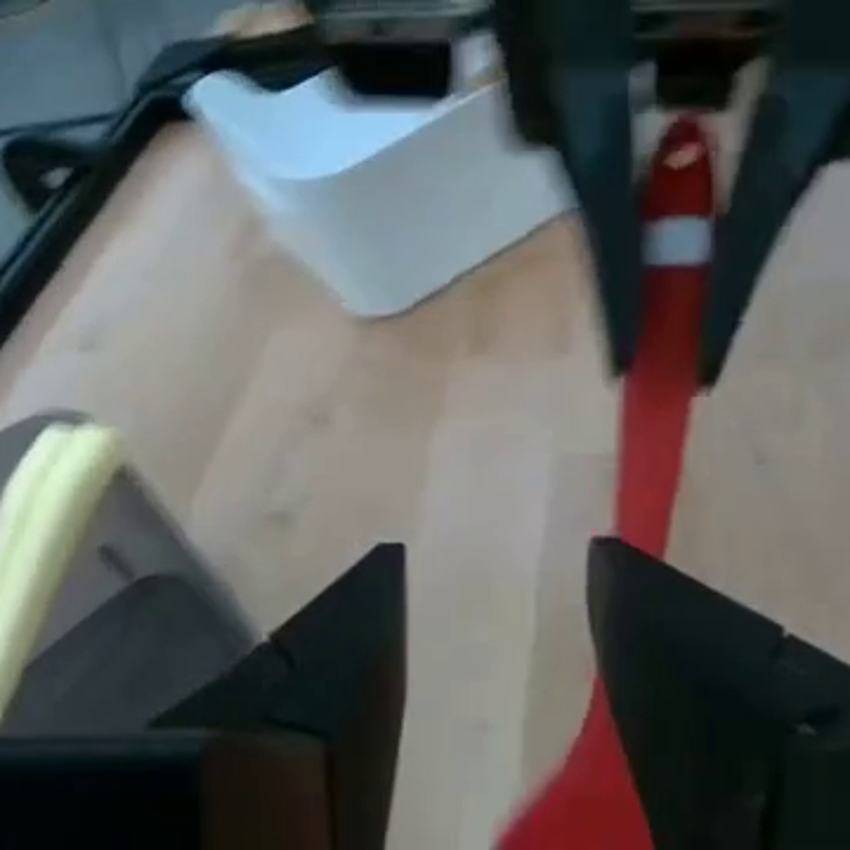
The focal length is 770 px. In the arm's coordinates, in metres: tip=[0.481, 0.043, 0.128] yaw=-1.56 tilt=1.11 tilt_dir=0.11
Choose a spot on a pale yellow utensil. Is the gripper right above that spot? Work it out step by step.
Pale yellow utensil: pixel (12, 589)
Going straight down, the gripper lands at: (562, 831)
Offset right in the picture ≈ -0.132 m
Offset up in the picture ≈ 0.046 m
Picture right, in the arm's axes = (cos(yaw), sin(yaw)) = (cos(-1.56), sin(-1.56)) = (0.011, -1.000)
Picture up, in the arm's axes = (-sin(yaw), cos(yaw)) = (1.000, 0.011)
Move = offset right × picture right + offset up × picture up = -0.132 × (0.011, -1.000) + 0.046 × (1.000, 0.011) = (0.045, 0.133) m
Target = tip + move = (0.481, 0.043) + (0.045, 0.133) = (0.526, 0.176) m
Length of the move = √(0.045² + 0.133²) = 0.140 m
Lined up (within 0.02 m)? 0.140 ≥ 0.02, so no
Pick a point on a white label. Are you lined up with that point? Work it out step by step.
White label: pixel (676, 242)
Going straight down, the gripper lands at: (562, 831)
Offset right in the picture ≈ 0.039 m
Offset up in the picture ≈ 0.059 m
Picture right, in the arm's axes = (cos(yaw), sin(yaw)) = (cos(-1.56), sin(-1.56)) = (0.011, -1.000)
Picture up, in the arm's axes = (-sin(yaw), cos(yaw)) = (1.000, 0.011)
Move = offset right × picture right + offset up × picture up = 0.039 × (0.011, -1.000) + 0.059 × (1.000, 0.011) = (0.059, -0.038) m
Target = tip + move = (0.481, 0.043) + (0.059, -0.038) = (0.540, 0.005) m
Length of the move = √(0.059² + (-0.038)²) = 0.070 m
Lined up (within 0.02 m)? 0.070 ≥ 0.02, so no
